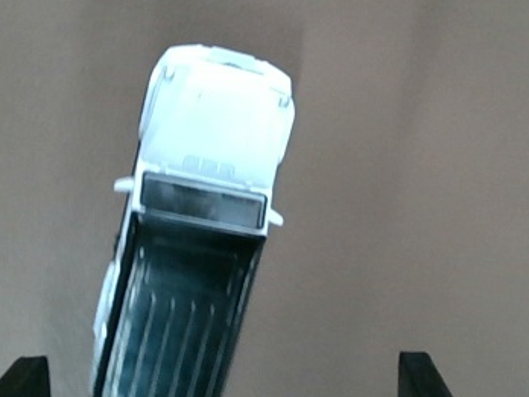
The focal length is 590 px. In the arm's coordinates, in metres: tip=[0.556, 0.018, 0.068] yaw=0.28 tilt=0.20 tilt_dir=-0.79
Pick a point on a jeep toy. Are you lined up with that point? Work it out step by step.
Jeep toy: pixel (199, 244)
Going straight down, the gripper lands at: (223, 306)
Gap right in the picture ≈ -0.007 m
Gap up in the picture ≈ 0.023 m
Picture right, in the arm's axes = (cos(yaw), sin(yaw)) = (cos(0.28), sin(0.28)) = (0.961, 0.276)
Picture up, in the arm's axes = (-sin(yaw), cos(yaw)) = (-0.276, 0.961)
Move = gap right × picture right + gap up × picture up = -0.007 × (0.961, 0.276) + 0.023 × (-0.276, 0.961) = (-0.013, 0.020) m
Goal = tip + move = (0.556, 0.018) + (-0.013, 0.020) = (0.543, 0.038) m
Length of the move = √((-0.013)² + 0.020²) = 0.024 m
Lined up (within 0.02 m)? 0.024 ≥ 0.02, so no
